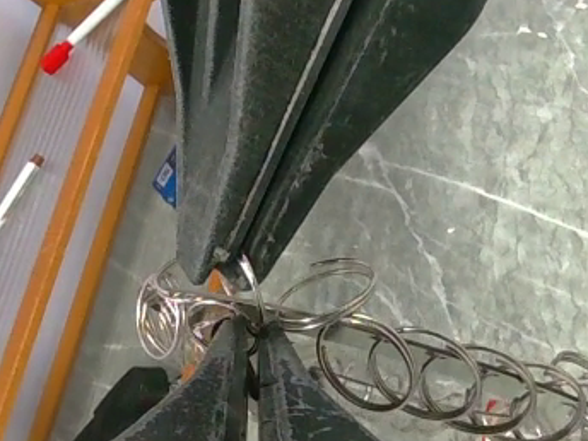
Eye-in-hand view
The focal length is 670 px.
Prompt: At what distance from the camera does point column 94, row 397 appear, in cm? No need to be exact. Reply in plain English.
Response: The distance between the lens and point column 94, row 397 is 61 cm.

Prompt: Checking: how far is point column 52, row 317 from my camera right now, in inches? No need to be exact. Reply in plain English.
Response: The estimated depth of point column 52, row 317 from the camera is 25 in.

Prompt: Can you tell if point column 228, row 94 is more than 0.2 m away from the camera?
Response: no

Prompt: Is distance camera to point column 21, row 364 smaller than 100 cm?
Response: yes

